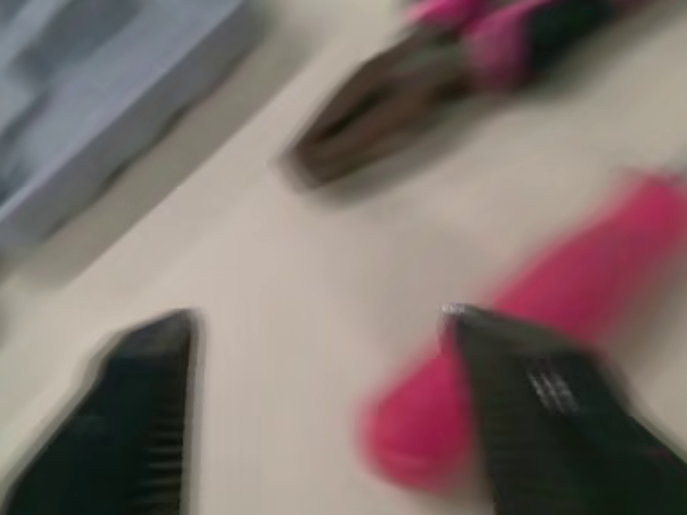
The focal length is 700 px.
Work out how far the screwdriver handle near (596, 270) is from the camera's viewpoint. I need it in centimetres. Reply in plain English. -> It's roughly 15.1cm from the lens.
Is the camera closer to pixel (643, 212) than to pixel (169, 97)? Answer yes or no. -> Yes.
How far back from the lens is pixel (131, 56), in centimetres? Reply in plain English. -> Its depth is about 23.9cm.
How far away does pixel (519, 45) sit from the point where this was shot, in centimetres? Reply in plain English. -> Pixel (519, 45) sits about 18.7cm away.
